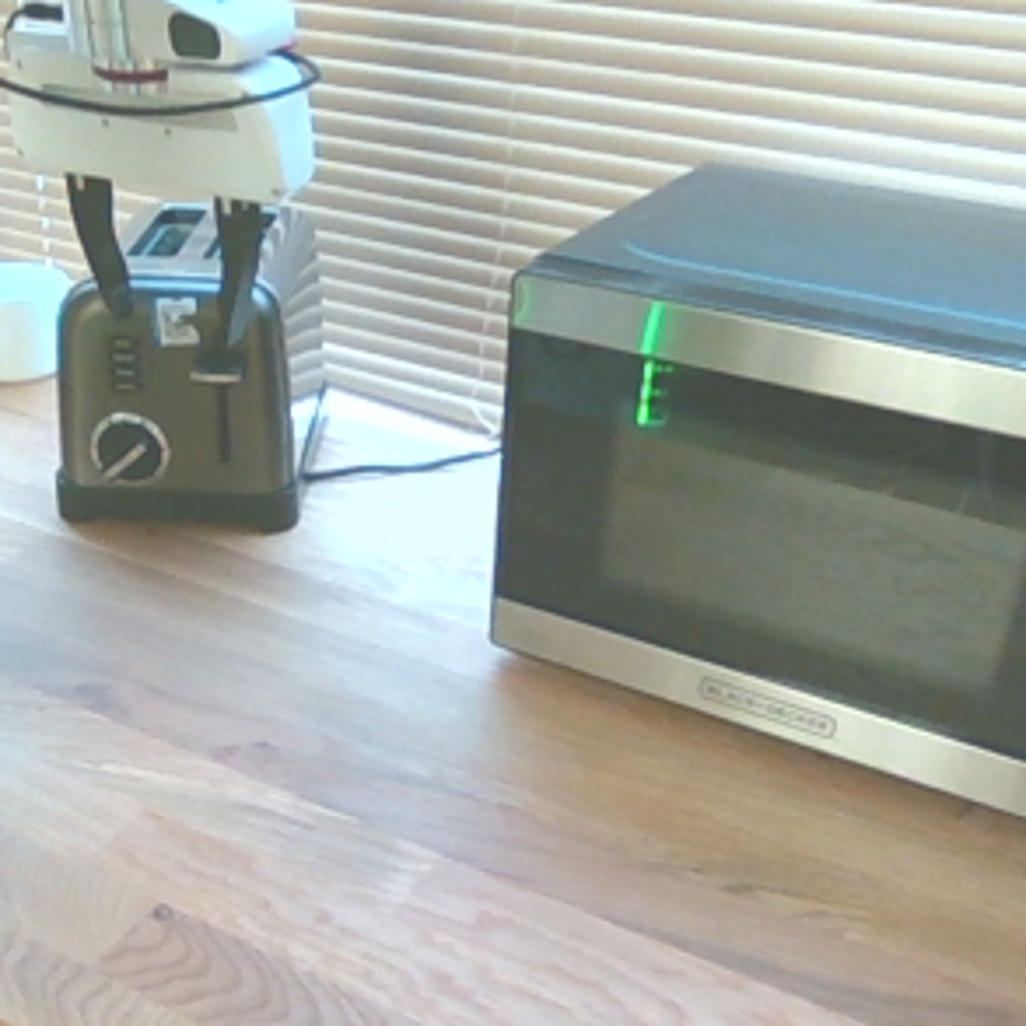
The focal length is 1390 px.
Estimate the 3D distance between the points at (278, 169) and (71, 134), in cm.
14.7
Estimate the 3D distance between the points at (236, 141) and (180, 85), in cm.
4.4
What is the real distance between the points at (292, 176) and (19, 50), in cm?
19.1
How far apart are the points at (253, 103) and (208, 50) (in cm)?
3.5
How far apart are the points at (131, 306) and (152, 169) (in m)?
0.11
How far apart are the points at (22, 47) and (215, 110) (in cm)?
13.5
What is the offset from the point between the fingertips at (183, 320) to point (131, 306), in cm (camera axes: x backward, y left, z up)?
-1.3, 3.6, 1.1
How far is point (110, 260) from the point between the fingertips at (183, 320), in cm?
5.8
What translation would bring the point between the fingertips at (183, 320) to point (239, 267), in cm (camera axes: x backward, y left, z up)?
5.9, -4.1, 2.0
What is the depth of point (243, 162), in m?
0.78
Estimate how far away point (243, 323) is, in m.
0.86
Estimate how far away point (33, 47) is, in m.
0.81
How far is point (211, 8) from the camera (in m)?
0.73
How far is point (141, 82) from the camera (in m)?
0.77
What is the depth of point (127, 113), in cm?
80.1
